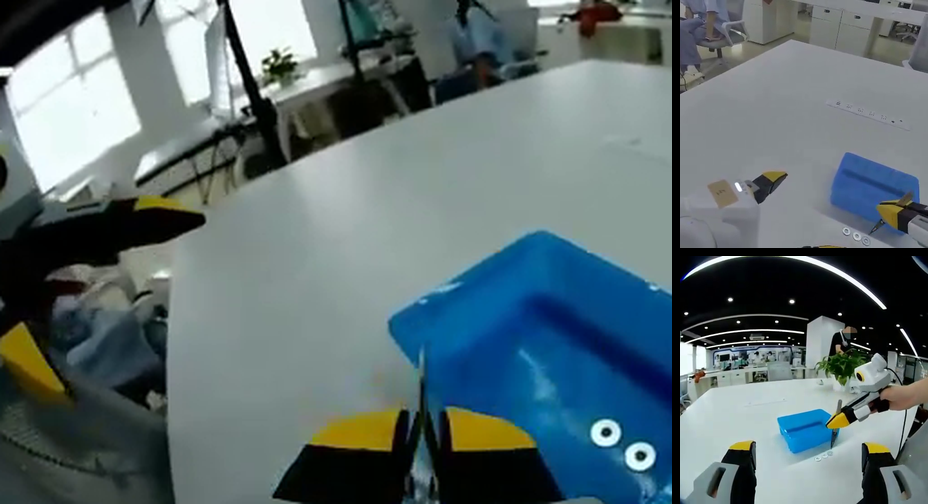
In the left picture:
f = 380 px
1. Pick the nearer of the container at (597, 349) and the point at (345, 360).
container at (597, 349)
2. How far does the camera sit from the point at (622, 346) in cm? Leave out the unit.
17.3
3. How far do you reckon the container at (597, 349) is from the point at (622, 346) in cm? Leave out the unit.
1.6
